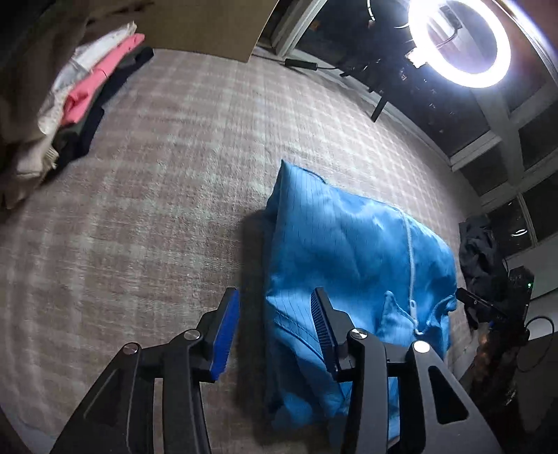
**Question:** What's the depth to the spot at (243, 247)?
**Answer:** 199 millimeters

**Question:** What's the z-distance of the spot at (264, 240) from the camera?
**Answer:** 209 millimeters

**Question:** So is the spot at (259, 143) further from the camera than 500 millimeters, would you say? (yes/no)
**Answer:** no

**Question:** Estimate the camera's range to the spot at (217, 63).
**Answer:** 283 millimeters

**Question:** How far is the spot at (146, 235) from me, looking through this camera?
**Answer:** 163 millimeters

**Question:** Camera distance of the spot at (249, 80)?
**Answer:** 295 millimeters

